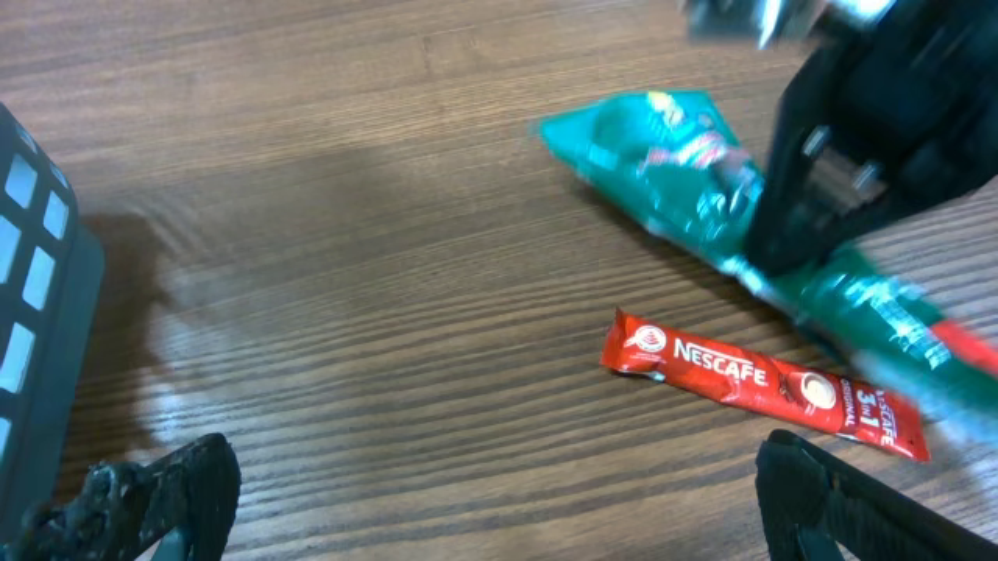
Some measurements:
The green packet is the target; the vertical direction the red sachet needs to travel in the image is up.
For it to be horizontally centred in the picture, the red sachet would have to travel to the left.
